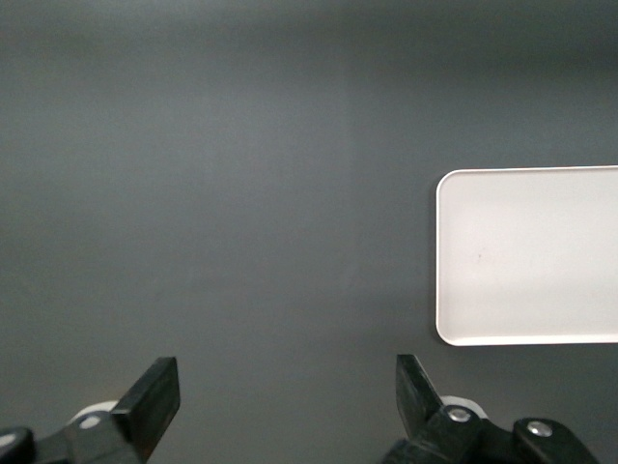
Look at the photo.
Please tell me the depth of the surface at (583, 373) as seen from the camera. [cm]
Roughly 56.2 cm.
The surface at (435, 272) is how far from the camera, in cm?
Roughly 55.6 cm.
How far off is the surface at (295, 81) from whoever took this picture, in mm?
Roughly 541 mm.
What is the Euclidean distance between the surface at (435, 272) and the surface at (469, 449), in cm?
Roughly 48.8 cm.
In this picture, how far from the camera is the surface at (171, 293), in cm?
Roughly 56.7 cm.
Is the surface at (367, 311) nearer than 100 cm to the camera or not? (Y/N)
Y.
